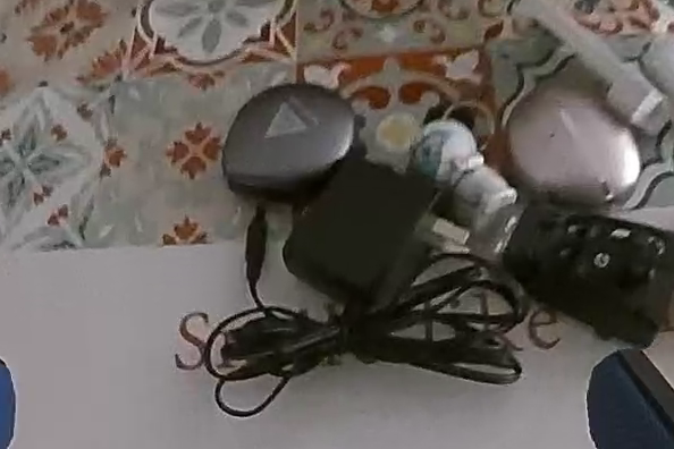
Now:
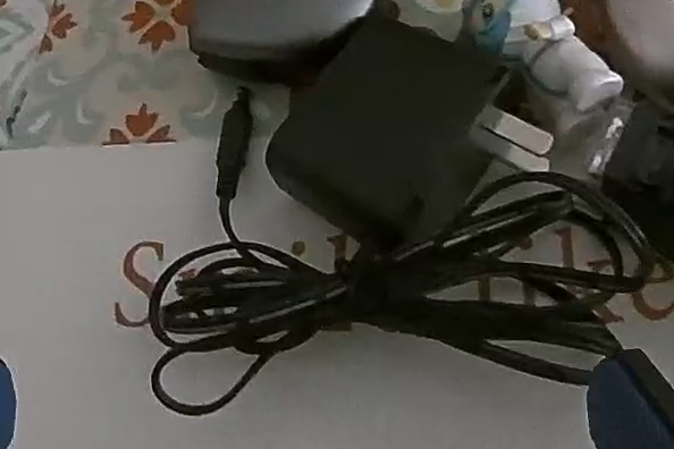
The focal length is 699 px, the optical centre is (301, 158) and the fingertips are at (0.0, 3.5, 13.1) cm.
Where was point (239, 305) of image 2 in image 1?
[270, 343]
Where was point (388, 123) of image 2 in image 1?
[362, 227]
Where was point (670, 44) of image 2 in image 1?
[549, 167]
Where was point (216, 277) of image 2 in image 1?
[251, 327]
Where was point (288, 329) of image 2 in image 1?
[302, 359]
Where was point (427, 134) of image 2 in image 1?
[388, 232]
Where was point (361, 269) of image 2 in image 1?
[350, 318]
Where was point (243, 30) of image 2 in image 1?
[262, 166]
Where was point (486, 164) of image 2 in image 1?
[427, 251]
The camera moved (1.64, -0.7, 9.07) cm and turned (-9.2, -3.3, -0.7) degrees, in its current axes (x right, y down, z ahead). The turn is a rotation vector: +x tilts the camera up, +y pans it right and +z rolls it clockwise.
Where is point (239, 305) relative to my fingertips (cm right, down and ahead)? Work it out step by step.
Same point in image 1: (270, 343)
Lens distortion: small
Corrected for the turn = (270, 343) rotated by (9.2, 3.3, 0.7) degrees = (309, 227)
Parallax in y = 227 - 305 = -78 px
Pixels from centre = 227 - 158 = 69 px
Depth = (focal length * move down - pixels from centre * move ahead) / parallax = (699 * (-0.7) - 69 * 9.07) / (-78) = (-489.3 - 625.83) / (-78) = -1115.13 / (-78) = 14.3 cm
Right of the camera = (x - centre x) * depth / focal length = (239 - 301) * 14.3 / 699 = -1.3 cm
Down from the camera = (y - centre y) * depth / focal length = (305 - 158) * 14.3 / 699 = 3.0 cm
Offset = (right, down, depth) - fingertips = (-1.3, 3.0, 14.3) - (0.0, 3.5, 13.1) = (-1.3, -0.5, 1.2) cm
Between the fingers? maybe
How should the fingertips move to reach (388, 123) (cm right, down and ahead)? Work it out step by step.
Same point in image 1: (362, 227)
Lens distortion: small
Corrected for the turn = (362, 227) rotated by (9.2, 3.3, 0.7) degrees = (402, 116)
Parallax in x = 402 - 388 = 14 px
Pixels from centre = 402 - 301 = 101 px
Depth = (focal length * move right - pixels from centre * move ahead) / parallax = (699 * 1.64 - 101 * 9.07) / 14 = (1146.36 - 916.07) / 14 = 230.29 / 14 = 16.4 cm
Right of the camera = (x - centre x) * depth / focal length = (388 - 301) * 16.4 / 699 = 2.0 cm
Down from the camera = (y - centre y) * depth / focal length = (123 - 158) * 16.4 / 699 = -0.8 cm
Offset = (right, down, depth) - fingertips = (2.0, -0.8, 16.4) - (0.0, 3.5, 13.1) = (2.0, -4.3, 3.3) cm
Between the fingers? no
